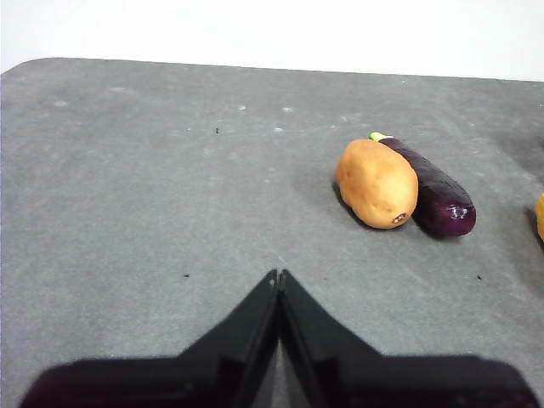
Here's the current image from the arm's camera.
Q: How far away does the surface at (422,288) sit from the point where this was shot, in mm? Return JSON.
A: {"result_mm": 281}
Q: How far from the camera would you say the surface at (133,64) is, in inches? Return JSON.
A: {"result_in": 25.8}
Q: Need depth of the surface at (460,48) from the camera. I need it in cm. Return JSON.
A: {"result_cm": 68.8}
